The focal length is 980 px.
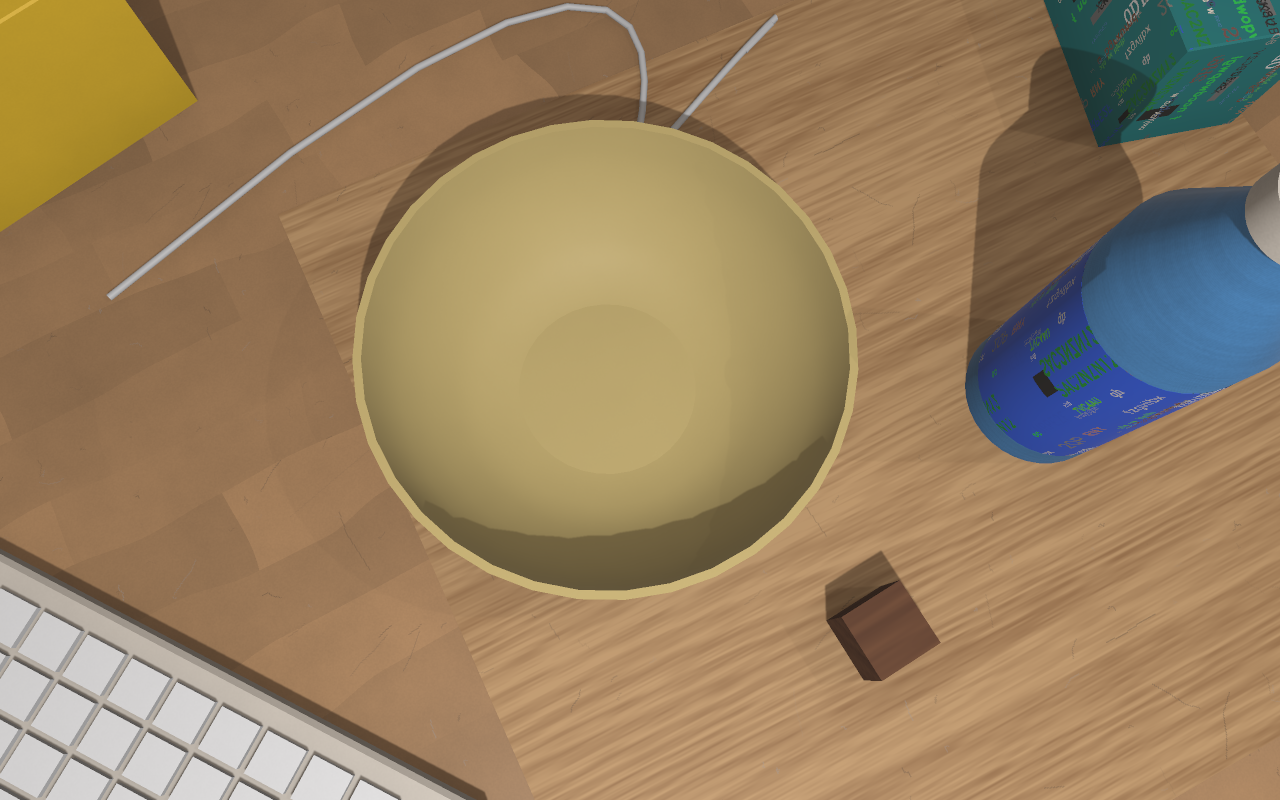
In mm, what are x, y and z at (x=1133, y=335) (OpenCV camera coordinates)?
(145, -19, 288)

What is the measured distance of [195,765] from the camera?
34.6 centimetres

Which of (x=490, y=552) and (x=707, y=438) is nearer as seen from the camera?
(x=490, y=552)

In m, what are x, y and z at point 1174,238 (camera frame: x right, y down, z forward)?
(0.150, -0.045, 0.275)

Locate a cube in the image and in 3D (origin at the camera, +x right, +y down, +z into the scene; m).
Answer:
(883, 632), at (0.089, 0.085, 0.356)

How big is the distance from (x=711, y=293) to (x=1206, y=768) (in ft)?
0.866

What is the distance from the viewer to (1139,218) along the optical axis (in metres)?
0.291

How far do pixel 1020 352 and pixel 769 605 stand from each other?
0.134 metres

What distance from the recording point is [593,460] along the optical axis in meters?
0.392

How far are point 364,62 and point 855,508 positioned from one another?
0.293 m

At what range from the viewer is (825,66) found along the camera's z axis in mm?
449

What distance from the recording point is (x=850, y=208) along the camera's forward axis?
16.94 inches

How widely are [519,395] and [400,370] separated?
0.171 ft

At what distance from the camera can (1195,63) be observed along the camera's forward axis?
384 mm

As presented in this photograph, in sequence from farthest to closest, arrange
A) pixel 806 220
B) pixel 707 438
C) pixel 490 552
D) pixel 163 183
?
pixel 163 183 → pixel 707 438 → pixel 806 220 → pixel 490 552

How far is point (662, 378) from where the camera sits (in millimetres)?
402

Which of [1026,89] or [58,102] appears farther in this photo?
[1026,89]

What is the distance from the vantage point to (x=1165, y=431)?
1.336 ft
